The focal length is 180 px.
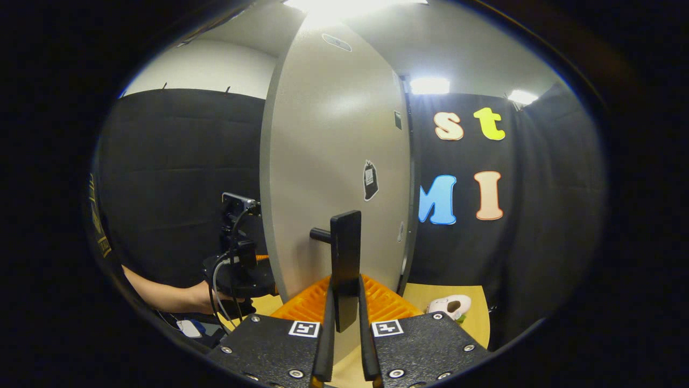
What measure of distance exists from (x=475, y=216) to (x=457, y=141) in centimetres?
50.9

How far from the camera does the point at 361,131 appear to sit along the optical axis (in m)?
0.189

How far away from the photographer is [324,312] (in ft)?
0.265

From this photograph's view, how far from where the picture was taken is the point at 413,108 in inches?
14.49

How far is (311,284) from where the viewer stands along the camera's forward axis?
12.7 cm

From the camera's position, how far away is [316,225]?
0.440ft

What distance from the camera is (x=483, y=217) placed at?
699mm

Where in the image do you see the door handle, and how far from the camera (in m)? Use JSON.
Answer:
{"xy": [345, 258], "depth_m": 0.113}

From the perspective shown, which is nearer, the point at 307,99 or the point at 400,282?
the point at 307,99

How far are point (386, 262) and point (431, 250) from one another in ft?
2.185

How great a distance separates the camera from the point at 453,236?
76.5cm

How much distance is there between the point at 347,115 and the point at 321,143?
0.060 metres

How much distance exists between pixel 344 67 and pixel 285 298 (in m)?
0.276

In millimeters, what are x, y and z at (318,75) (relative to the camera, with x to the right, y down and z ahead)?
(-26, -132, 123)

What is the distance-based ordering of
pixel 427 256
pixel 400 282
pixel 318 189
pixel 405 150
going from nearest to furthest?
pixel 318 189
pixel 405 150
pixel 400 282
pixel 427 256

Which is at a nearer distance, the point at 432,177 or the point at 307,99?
the point at 307,99

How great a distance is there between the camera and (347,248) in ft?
0.380

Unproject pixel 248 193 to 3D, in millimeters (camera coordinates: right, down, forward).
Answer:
(-549, -31, 867)
